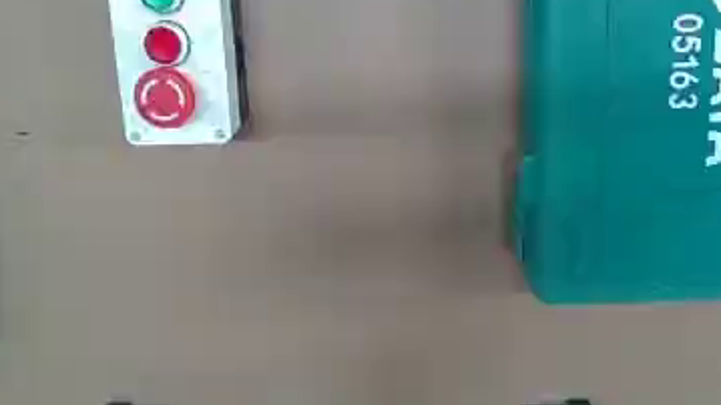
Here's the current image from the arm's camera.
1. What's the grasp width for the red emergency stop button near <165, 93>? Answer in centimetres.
4 centimeters.
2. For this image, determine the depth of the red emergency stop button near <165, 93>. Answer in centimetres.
50 centimeters.
